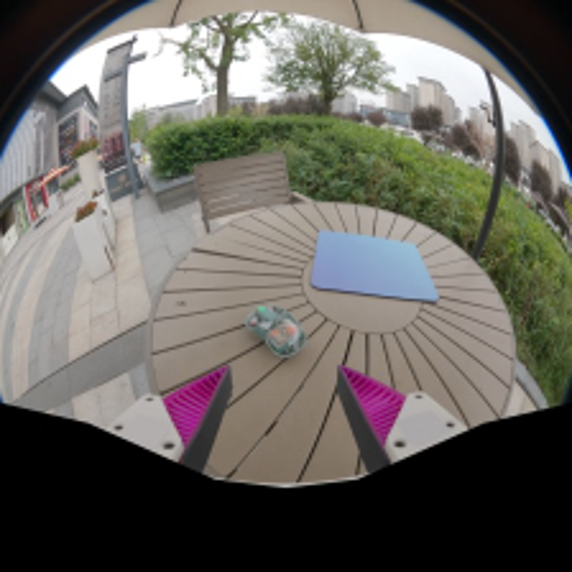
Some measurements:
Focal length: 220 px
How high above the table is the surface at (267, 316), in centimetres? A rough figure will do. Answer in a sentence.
It's 3 cm up.
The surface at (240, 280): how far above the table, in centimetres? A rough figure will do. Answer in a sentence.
Its height is 0 cm.
